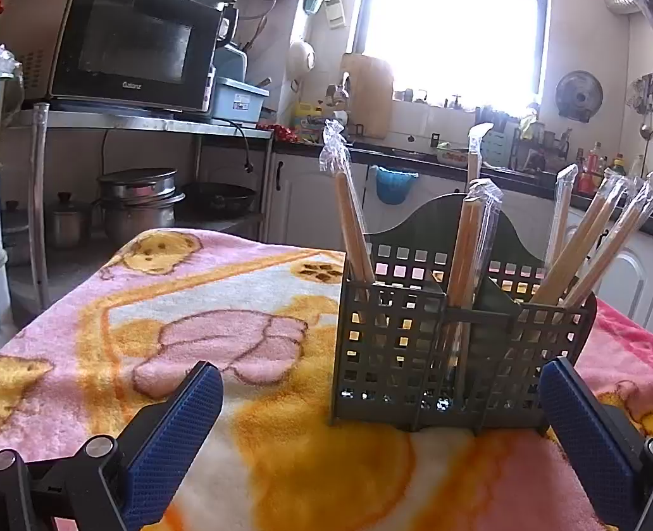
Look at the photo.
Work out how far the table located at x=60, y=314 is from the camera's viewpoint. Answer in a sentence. The distance from the camera to the table located at x=60, y=314 is 33.6 cm.
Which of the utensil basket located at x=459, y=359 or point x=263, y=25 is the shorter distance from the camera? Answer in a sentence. In this photo, of the utensil basket located at x=459, y=359 and point x=263, y=25, the one closer to the camera is the utensil basket located at x=459, y=359.
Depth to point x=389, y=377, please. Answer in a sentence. The z-distance from the camera to point x=389, y=377 is 25.0 cm.
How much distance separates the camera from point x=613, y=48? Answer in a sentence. Relative to the camera, point x=613, y=48 sits at a depth of 156.6 cm.
